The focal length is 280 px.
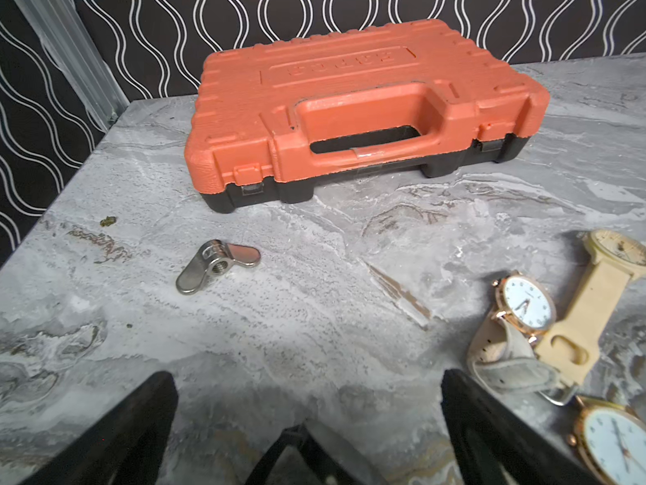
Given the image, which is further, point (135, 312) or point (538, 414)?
point (135, 312)

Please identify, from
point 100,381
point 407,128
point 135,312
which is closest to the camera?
point 100,381

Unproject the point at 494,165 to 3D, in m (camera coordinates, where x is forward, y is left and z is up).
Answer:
(0.243, -0.147, 0.063)

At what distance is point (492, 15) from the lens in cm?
35.6

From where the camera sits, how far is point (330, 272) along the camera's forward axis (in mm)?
188

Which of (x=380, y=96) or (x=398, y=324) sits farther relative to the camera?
(x=380, y=96)

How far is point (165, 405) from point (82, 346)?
0.119m

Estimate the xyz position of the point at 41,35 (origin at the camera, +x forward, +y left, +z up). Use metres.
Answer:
(0.303, 0.335, 0.229)

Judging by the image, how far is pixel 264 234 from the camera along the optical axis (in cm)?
21.0

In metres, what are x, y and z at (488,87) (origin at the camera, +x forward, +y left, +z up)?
(0.209, -0.123, 0.109)

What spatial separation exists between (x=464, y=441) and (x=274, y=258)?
0.141 meters

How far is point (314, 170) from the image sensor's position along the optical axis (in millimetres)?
196

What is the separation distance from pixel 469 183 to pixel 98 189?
0.334 metres

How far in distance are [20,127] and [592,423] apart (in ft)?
1.669

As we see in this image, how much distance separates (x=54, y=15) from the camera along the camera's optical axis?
11.88 inches

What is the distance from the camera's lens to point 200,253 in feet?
0.609

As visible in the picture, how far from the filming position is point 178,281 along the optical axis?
17.7 cm

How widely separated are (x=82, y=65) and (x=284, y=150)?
1.202 feet

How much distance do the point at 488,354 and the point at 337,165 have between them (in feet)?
0.446

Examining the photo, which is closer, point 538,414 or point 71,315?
point 538,414

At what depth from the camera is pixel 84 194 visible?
249 mm

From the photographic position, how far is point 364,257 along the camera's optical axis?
19.4 cm

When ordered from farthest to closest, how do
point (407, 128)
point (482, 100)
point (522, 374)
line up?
point (407, 128) > point (482, 100) > point (522, 374)
